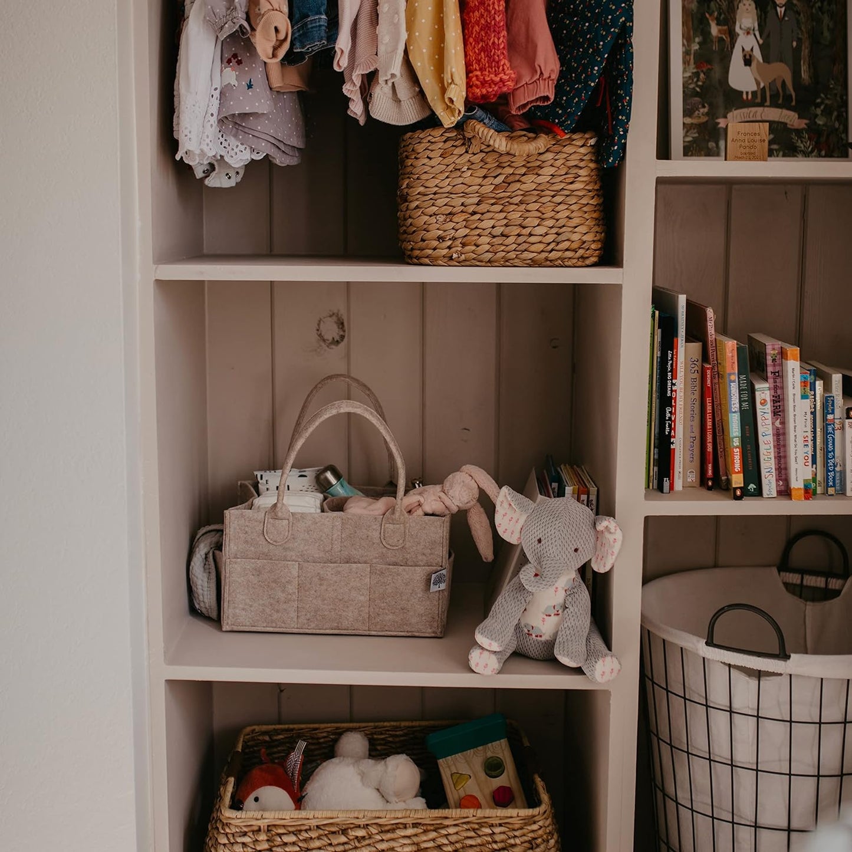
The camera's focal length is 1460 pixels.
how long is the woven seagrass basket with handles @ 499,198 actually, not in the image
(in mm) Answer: It comes to about 285 mm.
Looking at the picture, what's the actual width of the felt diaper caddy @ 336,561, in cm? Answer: Probably around 34.7 cm.
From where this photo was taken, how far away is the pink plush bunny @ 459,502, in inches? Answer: Estimated at 86.4 in.
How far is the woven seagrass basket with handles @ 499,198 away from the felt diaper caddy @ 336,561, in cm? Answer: Somewhere around 59.4 cm.
